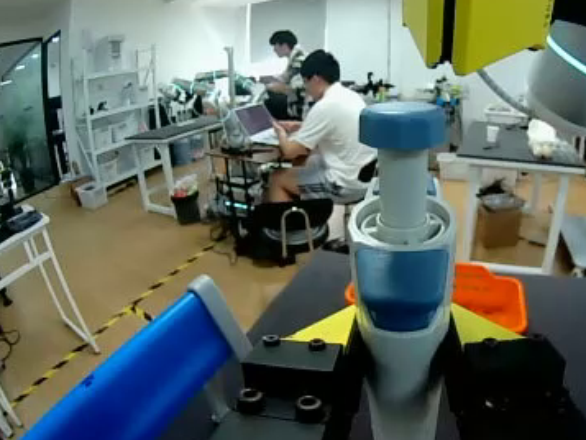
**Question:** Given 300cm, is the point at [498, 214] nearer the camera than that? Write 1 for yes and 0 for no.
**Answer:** 1

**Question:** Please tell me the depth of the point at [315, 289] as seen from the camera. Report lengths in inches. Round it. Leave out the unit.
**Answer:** 29

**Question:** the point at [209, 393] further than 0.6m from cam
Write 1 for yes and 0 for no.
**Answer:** 0

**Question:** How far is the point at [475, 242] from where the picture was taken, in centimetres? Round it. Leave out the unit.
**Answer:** 223

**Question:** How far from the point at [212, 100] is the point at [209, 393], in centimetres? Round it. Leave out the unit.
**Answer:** 259

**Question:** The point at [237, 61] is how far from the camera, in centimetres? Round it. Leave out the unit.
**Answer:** 607

